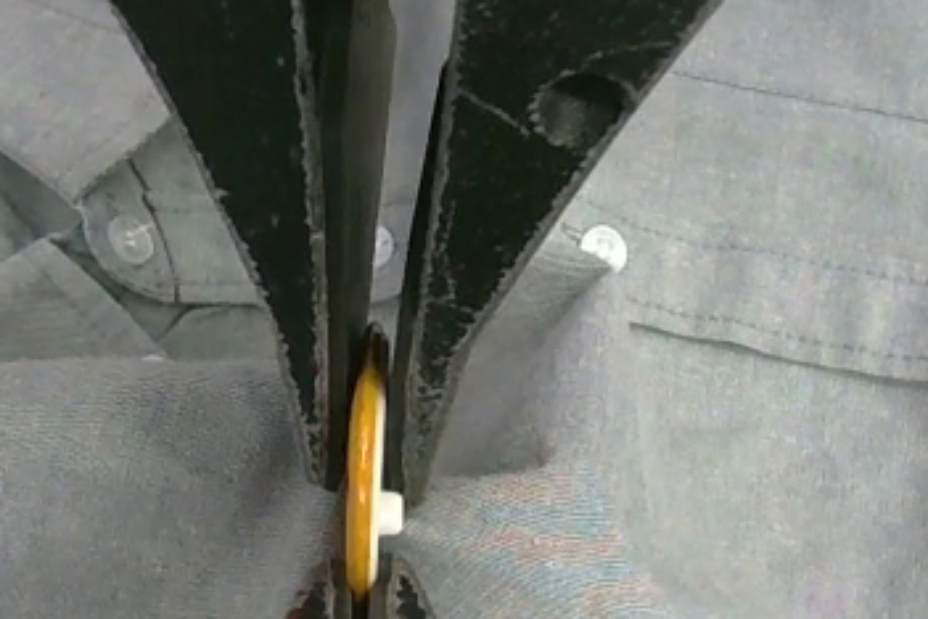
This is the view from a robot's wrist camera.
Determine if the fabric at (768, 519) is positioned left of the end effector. nope
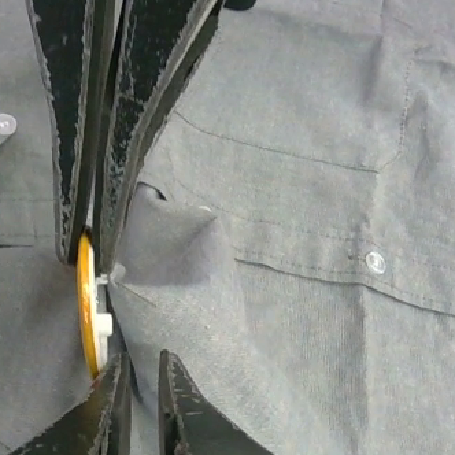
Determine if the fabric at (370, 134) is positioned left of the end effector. nope
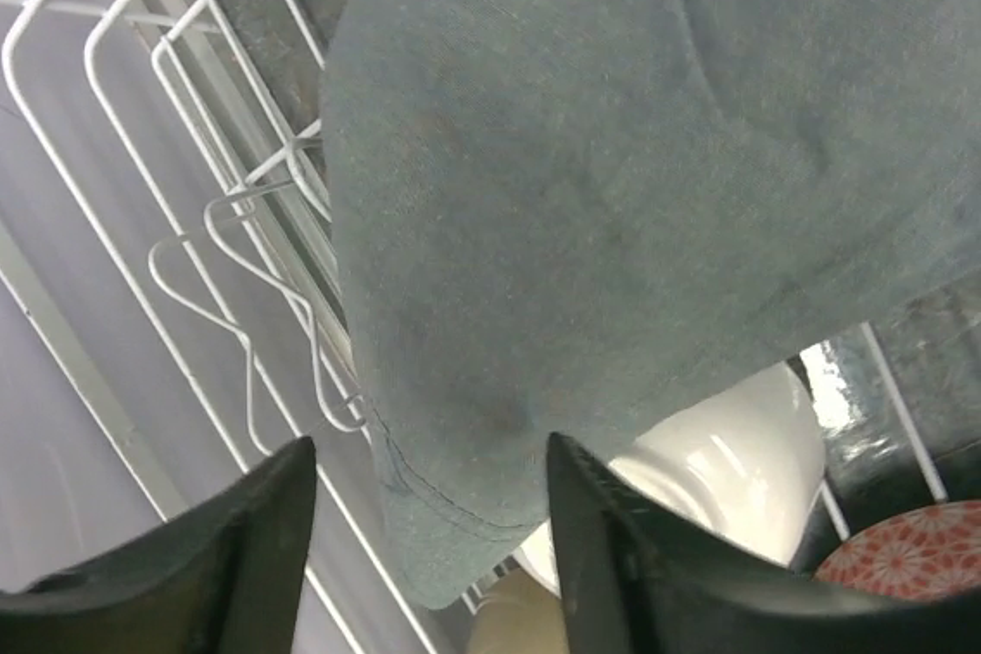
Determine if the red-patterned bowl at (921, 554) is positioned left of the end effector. nope
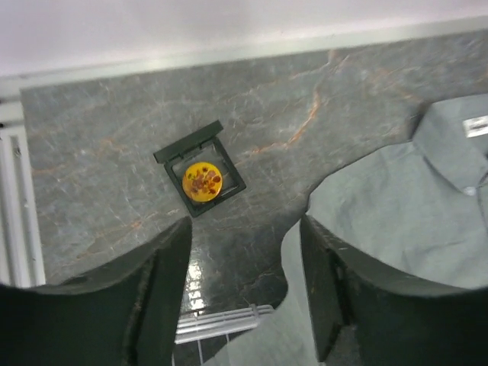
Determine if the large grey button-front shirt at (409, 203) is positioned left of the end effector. nope
